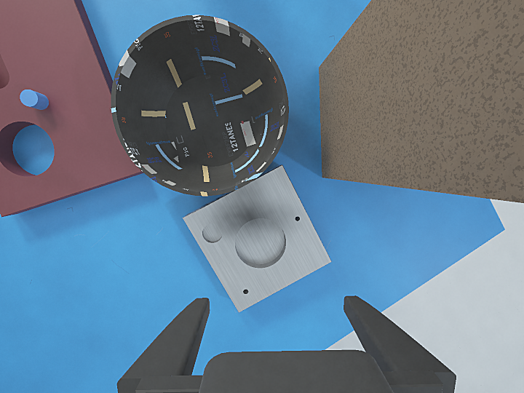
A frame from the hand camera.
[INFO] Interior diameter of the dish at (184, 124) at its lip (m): 0.119 m
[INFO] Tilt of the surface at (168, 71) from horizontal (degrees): 58 degrees
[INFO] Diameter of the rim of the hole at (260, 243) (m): 0.047 m
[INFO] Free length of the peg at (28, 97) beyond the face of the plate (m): 0.011 m
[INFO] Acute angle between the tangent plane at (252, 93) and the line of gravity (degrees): 39 degrees
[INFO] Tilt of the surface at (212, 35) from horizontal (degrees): 80 degrees
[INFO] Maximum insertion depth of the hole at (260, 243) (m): 0.009 m
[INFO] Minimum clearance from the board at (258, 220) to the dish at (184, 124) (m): 0.008 m
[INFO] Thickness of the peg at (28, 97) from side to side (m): 0.013 m
